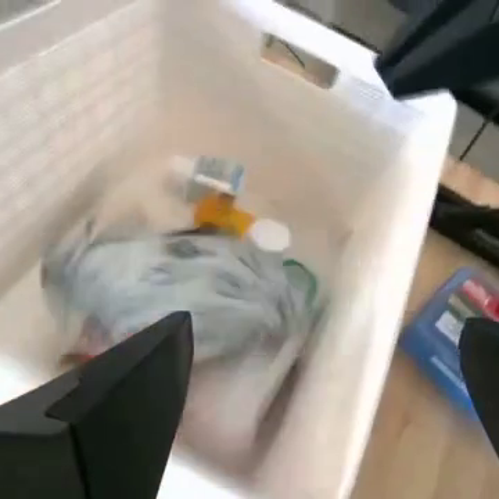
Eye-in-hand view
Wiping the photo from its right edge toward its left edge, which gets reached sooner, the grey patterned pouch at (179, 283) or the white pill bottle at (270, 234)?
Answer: The white pill bottle.
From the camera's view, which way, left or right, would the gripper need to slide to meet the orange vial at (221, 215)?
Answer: Left.
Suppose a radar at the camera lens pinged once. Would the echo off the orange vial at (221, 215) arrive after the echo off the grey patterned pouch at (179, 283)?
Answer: Yes.
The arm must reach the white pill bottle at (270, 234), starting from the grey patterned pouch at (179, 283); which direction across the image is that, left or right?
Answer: Right.
